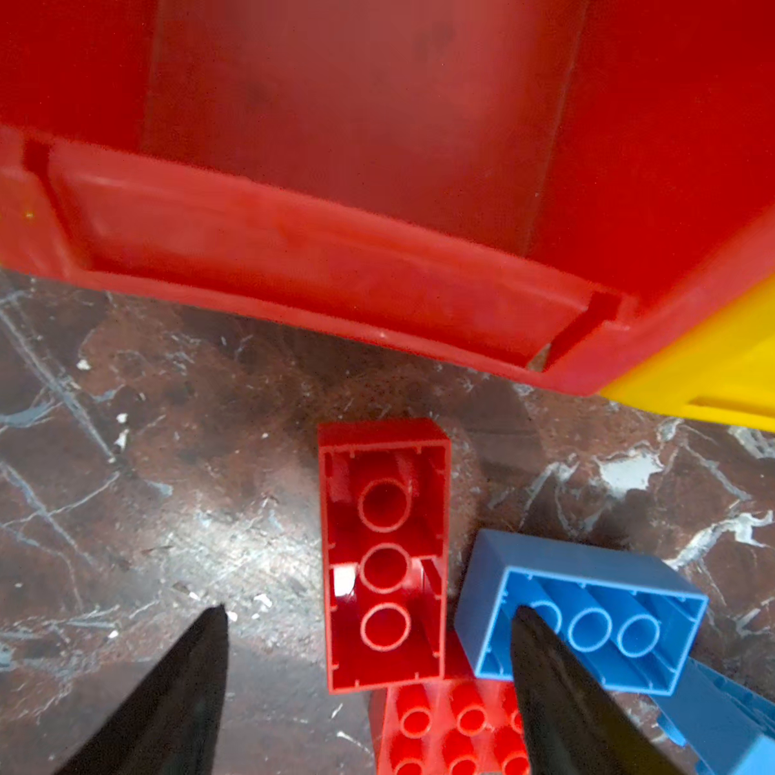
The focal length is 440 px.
Input: which is closer to the gripper's fingertips, the blue brick at x=588, y=604 or the upturned red brick at x=383, y=557? give the object's name. Return JSON.
Output: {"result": "upturned red brick"}
Input: If the gripper has to get away from the red bin at x=320, y=247, which way should it move vertically in the image, down or up? Return JSON.
Output: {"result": "down"}
Input: In the wrist camera image, does the blue brick at x=588, y=604 need to be moved right or left to be at the red bin at x=320, y=247? Return JSON.
Output: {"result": "left"}
Input: From where the camera sits, is the red bin at x=320, y=247 closer or farther than the blue brick at x=588, y=604? Return JSON.
Output: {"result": "closer"}
